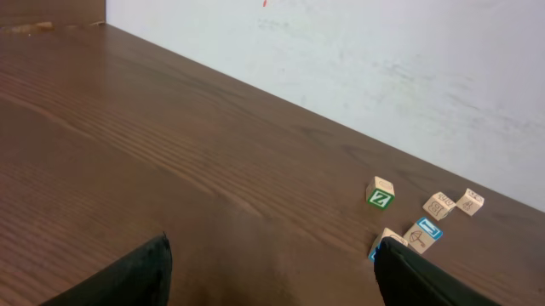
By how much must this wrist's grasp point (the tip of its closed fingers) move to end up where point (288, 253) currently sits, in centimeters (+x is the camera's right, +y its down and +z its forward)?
(1.6, 7.2, 19.5)

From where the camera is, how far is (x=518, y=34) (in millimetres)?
454

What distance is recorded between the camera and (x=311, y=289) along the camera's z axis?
10.44 inches

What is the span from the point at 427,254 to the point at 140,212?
1.150 ft

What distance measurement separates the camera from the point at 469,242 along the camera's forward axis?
0.408 m

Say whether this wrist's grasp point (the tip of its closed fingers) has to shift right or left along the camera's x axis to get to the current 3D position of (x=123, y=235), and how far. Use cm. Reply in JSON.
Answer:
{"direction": "left", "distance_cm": 13.5}

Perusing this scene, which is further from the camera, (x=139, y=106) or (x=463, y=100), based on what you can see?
(x=463, y=100)

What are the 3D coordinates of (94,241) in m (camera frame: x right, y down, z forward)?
(-0.153, 0.076, 0.234)

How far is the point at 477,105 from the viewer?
1.697ft

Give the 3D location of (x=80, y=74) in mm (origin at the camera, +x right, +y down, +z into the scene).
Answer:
(-308, -126, 435)

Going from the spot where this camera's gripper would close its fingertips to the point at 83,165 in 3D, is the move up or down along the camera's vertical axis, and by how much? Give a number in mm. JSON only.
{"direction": "up", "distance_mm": 21}

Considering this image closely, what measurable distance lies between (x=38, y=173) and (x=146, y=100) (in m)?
0.196

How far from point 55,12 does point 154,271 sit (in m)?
0.663

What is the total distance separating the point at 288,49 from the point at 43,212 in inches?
18.65

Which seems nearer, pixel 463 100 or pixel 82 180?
pixel 82 180

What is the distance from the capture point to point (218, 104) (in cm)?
50.2

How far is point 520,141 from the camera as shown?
1.725 ft

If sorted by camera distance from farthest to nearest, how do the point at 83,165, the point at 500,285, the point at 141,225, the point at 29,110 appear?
the point at 500,285, the point at 29,110, the point at 83,165, the point at 141,225

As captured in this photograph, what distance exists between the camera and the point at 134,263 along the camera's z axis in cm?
7.2

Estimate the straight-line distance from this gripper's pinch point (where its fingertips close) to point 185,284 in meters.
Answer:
0.173

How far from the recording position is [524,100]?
0.494 meters

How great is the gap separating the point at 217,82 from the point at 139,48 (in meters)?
0.184

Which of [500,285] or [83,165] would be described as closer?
[83,165]

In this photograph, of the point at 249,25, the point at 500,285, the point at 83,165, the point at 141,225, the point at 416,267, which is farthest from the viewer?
the point at 249,25

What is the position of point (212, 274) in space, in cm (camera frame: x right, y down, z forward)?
(-5.5, 10.8, 24.5)

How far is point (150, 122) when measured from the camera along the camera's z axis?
1.288 feet

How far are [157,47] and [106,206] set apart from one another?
0.472m
